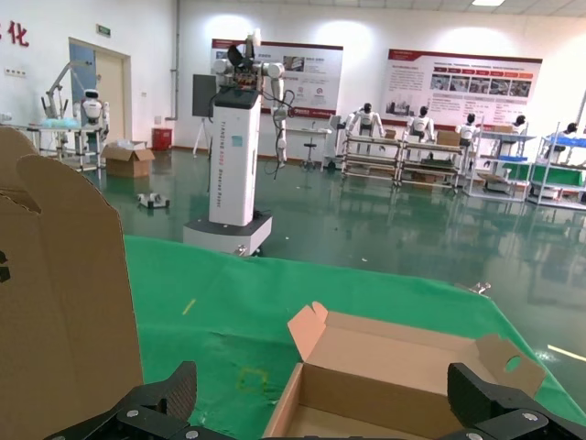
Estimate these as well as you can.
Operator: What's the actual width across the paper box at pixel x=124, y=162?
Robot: 0.35 m
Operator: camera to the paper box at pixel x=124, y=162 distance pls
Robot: 4.72 m
